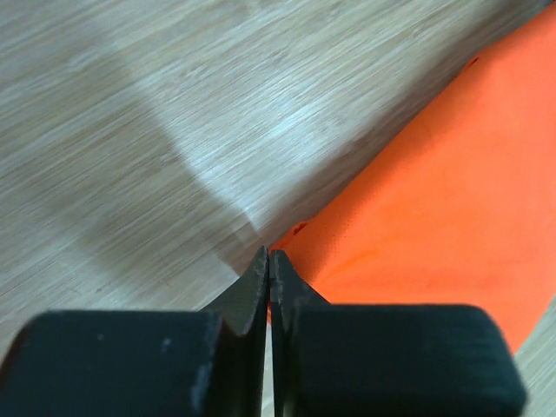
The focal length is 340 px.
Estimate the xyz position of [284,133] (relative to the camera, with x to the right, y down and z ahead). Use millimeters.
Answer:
(3, -36, 162)

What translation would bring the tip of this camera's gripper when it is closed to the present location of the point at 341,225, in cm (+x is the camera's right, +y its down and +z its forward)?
(3.2, -1.1, 0.5)

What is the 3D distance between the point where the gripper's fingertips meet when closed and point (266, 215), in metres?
0.025

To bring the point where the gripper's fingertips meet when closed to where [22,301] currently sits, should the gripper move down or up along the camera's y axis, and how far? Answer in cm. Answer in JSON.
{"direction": "down", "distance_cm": 1.8}

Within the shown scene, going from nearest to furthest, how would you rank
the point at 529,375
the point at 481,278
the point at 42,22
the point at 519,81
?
the point at 42,22 < the point at 519,81 < the point at 481,278 < the point at 529,375

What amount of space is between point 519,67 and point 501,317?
0.151 metres

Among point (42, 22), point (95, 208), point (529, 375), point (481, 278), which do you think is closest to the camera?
point (42, 22)

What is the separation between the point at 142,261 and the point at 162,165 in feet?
0.143

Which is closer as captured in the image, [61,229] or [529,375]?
[61,229]

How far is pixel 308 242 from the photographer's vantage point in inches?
6.08

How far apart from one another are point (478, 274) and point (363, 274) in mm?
84

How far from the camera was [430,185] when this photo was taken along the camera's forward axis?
0.175 meters

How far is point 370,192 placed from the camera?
15.9 centimetres

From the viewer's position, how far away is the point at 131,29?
4.98 inches

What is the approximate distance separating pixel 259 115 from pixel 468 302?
0.546 feet

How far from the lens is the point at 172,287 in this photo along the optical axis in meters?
0.158

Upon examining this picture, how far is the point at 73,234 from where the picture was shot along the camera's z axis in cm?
13.6

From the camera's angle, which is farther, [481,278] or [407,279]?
[481,278]

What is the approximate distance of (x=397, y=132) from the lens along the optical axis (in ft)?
0.619

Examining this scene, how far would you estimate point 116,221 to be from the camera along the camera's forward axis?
0.141 m

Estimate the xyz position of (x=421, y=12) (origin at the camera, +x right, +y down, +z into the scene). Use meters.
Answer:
(0.074, -0.103, 0.175)

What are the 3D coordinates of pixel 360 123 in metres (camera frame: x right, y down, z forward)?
(0.043, -0.045, 0.177)

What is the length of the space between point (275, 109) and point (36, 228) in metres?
0.110

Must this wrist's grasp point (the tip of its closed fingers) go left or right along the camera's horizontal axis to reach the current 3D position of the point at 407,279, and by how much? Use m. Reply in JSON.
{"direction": "right", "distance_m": 0.073}

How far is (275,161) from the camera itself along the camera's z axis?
0.536ft

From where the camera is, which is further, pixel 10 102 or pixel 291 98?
pixel 291 98

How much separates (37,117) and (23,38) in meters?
0.026
